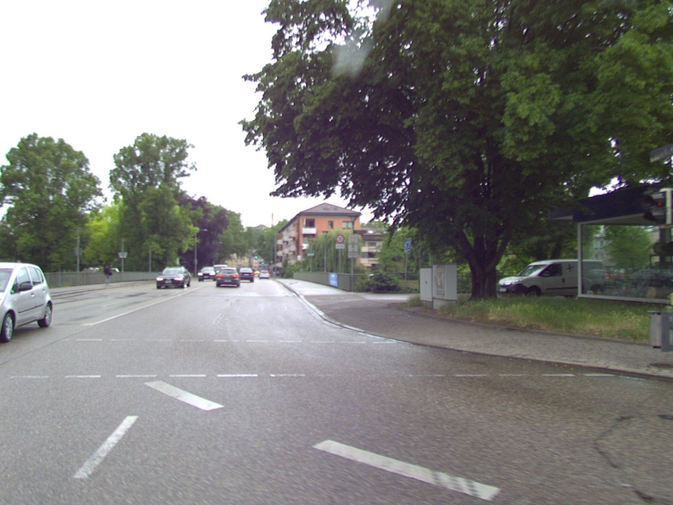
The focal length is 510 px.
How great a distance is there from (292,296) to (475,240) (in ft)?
30.2

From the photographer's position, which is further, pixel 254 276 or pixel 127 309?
pixel 254 276

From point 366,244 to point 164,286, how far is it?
41.4ft

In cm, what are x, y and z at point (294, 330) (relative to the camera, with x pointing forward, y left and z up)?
(1127, 95, -169)

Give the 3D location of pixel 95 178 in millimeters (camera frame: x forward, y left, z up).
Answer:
(72283, 35990, 10832)

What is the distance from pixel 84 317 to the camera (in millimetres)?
11746

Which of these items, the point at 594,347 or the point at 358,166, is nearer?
the point at 594,347

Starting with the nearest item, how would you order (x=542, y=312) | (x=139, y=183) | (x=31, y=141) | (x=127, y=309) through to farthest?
(x=542, y=312) → (x=127, y=309) → (x=31, y=141) → (x=139, y=183)

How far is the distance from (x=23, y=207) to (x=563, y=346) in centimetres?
7177

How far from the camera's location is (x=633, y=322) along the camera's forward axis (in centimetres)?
1189

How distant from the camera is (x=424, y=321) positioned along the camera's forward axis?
13808mm

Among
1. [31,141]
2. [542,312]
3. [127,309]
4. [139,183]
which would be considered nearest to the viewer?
[542,312]

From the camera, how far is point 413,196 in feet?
59.2

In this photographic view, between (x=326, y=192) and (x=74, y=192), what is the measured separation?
61.7 m

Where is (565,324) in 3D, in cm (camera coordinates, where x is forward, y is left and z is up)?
(1209, -504, -156)

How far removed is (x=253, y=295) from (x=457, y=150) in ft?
41.8

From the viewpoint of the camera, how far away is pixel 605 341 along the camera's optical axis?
1063 centimetres

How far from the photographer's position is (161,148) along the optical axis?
244ft

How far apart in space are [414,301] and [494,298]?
3415 millimetres

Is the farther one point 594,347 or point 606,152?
point 606,152

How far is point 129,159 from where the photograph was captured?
240 feet

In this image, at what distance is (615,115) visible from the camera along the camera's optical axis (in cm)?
1132

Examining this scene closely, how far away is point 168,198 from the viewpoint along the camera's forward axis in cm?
7347
